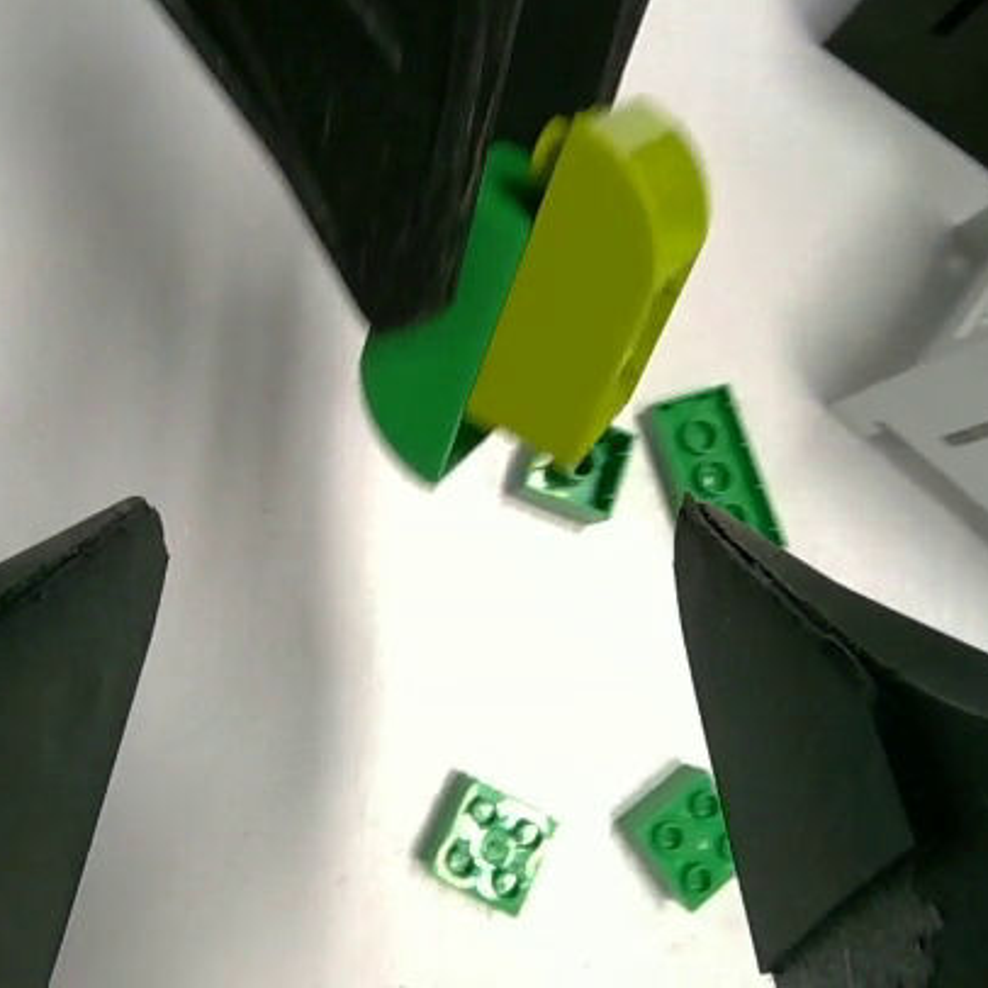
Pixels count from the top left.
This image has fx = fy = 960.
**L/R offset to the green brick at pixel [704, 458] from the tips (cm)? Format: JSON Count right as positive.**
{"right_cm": 9.6}

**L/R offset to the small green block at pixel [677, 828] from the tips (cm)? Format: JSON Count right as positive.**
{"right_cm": 7.7}

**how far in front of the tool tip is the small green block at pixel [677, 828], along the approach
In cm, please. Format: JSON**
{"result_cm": 0.9}

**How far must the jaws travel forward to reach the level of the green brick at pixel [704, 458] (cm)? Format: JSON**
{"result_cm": 12.9}

